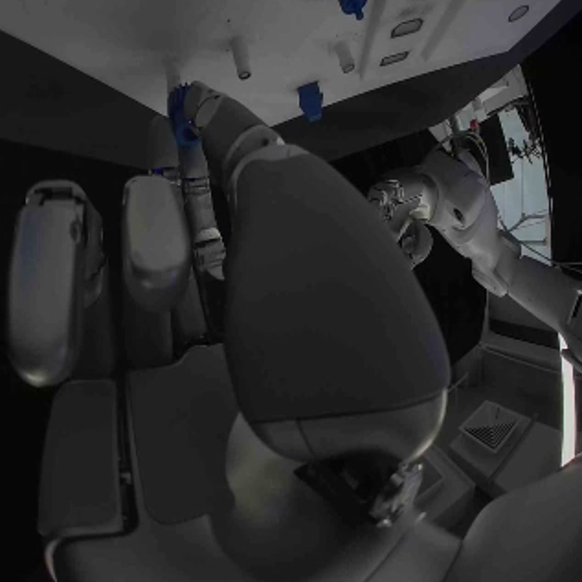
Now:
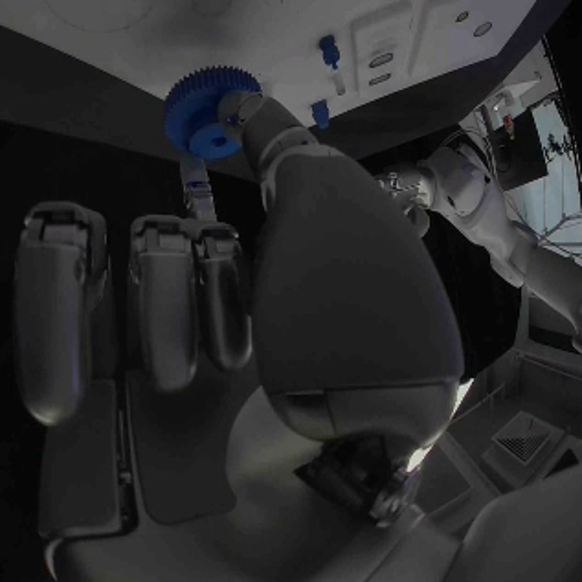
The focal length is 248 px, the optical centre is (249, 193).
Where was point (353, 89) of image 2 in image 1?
[358, 68]
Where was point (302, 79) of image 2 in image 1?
[296, 43]
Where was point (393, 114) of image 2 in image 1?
[386, 109]
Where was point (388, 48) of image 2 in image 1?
[421, 10]
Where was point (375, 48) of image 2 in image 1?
[408, 5]
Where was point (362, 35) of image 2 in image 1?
out of view
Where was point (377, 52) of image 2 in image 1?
[407, 12]
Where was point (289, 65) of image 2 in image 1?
[282, 10]
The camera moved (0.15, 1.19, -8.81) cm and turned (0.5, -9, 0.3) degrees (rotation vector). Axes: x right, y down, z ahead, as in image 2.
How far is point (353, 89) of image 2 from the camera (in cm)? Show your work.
Same point in image 1: (358, 68)
Lens distortion: too large to triangulate
Depth ≈ 26.6 cm
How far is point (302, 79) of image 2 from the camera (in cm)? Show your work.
Same point in image 1: (296, 43)
Lens distortion: too large to triangulate
Depth ≈ 23.1 cm
